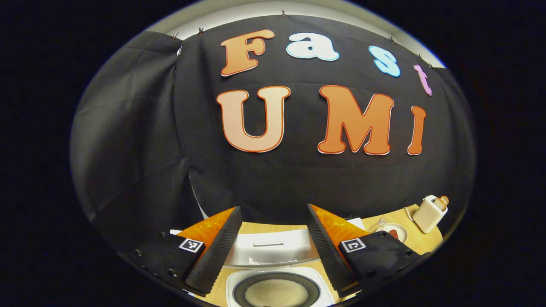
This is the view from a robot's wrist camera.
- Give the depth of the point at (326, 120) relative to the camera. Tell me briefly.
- About 49.2cm.
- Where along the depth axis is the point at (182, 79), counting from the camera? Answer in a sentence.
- The depth is 51.9cm.
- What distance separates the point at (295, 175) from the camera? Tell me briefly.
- Estimated at 58.5cm.
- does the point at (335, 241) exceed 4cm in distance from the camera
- Yep.
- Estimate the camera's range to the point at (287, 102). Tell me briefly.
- Depth: 49.8cm.
